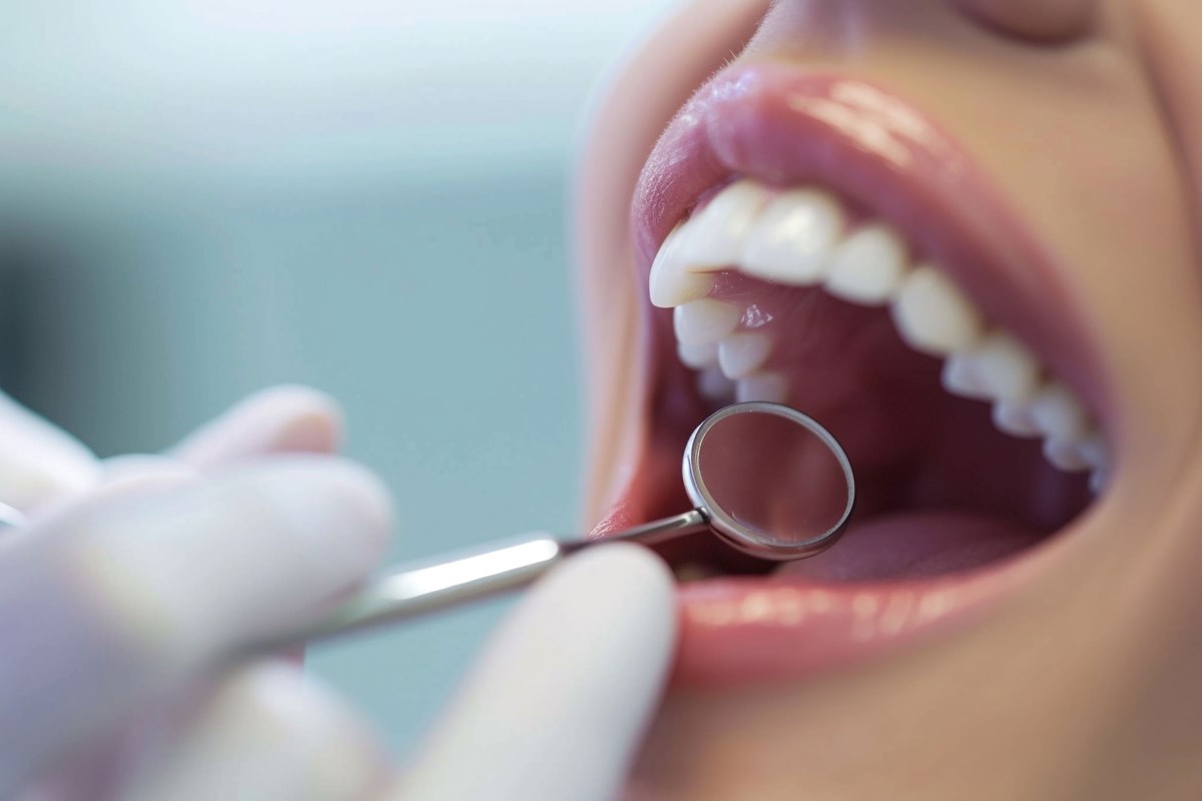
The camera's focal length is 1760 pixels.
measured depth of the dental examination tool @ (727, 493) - 223 mm
